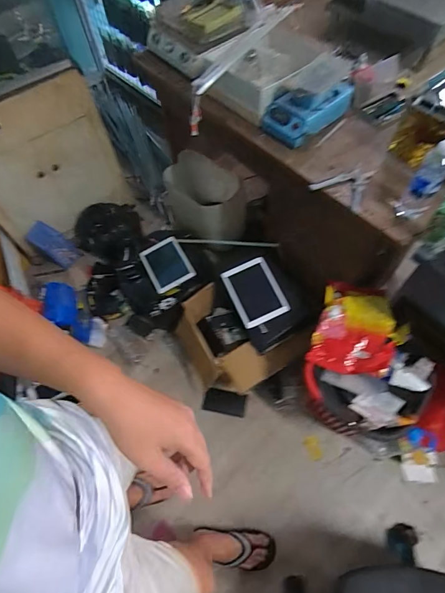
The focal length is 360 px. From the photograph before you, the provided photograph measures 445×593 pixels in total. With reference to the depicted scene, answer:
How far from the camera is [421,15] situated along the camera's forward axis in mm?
1925

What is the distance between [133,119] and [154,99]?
0.226 meters

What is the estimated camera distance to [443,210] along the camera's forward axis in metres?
0.768

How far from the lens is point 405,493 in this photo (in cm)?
124.3

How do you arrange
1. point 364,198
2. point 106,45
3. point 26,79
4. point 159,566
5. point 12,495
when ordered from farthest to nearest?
point 106,45 > point 26,79 > point 364,198 > point 159,566 > point 12,495

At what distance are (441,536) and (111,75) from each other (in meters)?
2.841

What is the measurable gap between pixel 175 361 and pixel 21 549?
120.7 cm

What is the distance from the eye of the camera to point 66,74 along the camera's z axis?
1182 mm

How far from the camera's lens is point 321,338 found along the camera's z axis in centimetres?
112.7

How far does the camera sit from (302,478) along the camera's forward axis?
1.306 meters

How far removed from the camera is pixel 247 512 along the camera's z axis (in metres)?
1.288

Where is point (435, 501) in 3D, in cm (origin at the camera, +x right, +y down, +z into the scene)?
(72.3, 68.9, 128.0)

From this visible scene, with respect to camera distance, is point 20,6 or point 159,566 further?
point 20,6

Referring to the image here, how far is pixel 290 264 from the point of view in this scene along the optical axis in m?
1.417

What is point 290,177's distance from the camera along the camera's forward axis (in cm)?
125.3

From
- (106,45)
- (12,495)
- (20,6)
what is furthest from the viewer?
(106,45)

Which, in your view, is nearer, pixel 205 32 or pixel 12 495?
pixel 12 495

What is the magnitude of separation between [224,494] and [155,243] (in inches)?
39.50

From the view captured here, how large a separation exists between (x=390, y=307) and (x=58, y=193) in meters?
1.389

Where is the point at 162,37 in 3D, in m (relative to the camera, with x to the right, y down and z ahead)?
(-0.197, -0.858, 1.144)

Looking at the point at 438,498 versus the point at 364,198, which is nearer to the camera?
the point at 364,198

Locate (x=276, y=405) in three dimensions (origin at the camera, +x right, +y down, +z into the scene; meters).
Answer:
(0.204, 0.406, 1.395)

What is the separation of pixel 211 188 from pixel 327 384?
89.8cm
